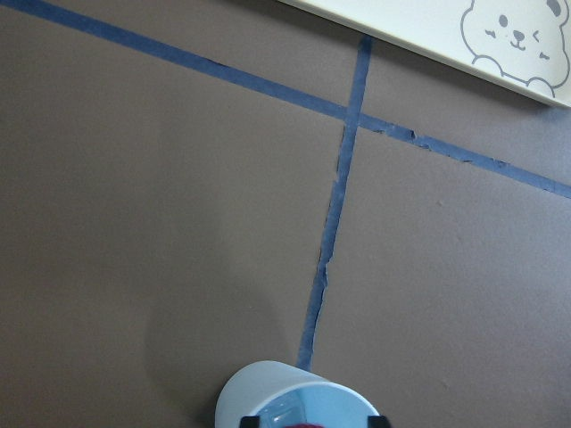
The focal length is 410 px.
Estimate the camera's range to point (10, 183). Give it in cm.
22.0 cm, roughly.
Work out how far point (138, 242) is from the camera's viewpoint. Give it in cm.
It's 23.7 cm away.
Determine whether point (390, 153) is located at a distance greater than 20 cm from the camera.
yes
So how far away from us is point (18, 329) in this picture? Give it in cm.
21.5 cm, roughly.
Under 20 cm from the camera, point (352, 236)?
no
